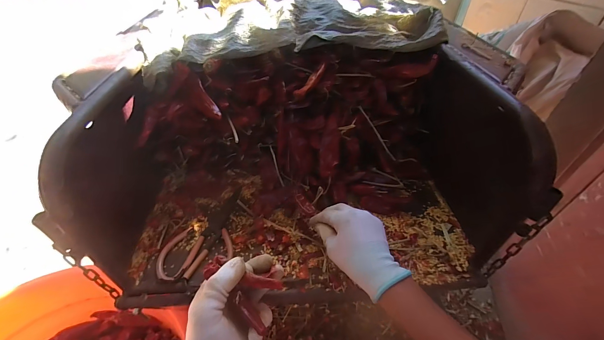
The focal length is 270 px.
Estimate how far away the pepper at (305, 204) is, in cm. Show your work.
Opposite edges: (295, 194), (314, 214)
Physical span ≈ 4.5 cm
Span in pixels = sqrt((314 - 295)^2 + (214 - 194)^2) = 28 px
Distance = focal length * physical span / span in pixels = 270 * 4.5 / 28 = 43.4 cm
